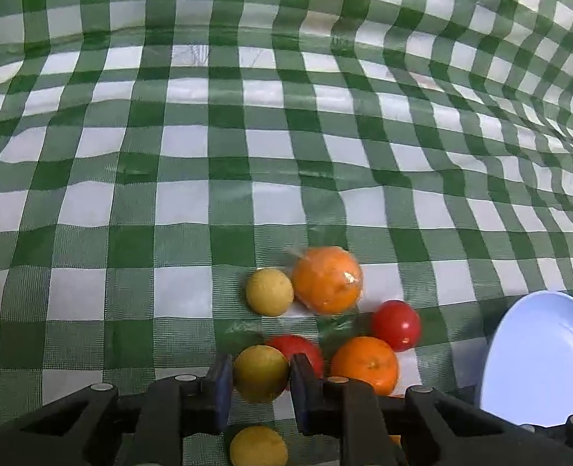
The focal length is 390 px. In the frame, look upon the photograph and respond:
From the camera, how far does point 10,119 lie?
239 mm

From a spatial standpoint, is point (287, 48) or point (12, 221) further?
point (287, 48)

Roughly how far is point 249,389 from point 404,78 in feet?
1.15

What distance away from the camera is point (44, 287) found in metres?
0.18

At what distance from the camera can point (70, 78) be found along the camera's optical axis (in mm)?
277

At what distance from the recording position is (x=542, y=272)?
28.0cm

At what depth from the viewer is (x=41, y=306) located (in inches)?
6.83

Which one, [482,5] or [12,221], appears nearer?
[12,221]

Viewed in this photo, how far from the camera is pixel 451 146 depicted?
33.4cm

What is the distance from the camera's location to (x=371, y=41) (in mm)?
371

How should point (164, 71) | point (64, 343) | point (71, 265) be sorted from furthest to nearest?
point (164, 71) > point (71, 265) > point (64, 343)

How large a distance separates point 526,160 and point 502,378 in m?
0.25

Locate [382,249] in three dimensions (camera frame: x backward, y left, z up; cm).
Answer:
(-25.2, -6.5, -1.0)

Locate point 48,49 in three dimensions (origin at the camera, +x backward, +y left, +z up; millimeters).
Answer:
(-289, 226, 185)

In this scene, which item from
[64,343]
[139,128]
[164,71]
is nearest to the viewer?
[64,343]

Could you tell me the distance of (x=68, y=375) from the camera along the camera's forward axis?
0.527ft

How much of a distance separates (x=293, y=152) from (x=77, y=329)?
0.19 meters

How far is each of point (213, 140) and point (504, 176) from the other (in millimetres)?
273

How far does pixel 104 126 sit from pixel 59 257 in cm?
11.0

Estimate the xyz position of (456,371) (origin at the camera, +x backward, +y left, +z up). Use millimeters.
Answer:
(-219, -111, -87)

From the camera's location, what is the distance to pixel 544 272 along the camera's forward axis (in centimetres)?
28.1

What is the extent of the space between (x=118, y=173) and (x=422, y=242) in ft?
0.70

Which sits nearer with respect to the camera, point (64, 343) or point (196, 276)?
point (64, 343)
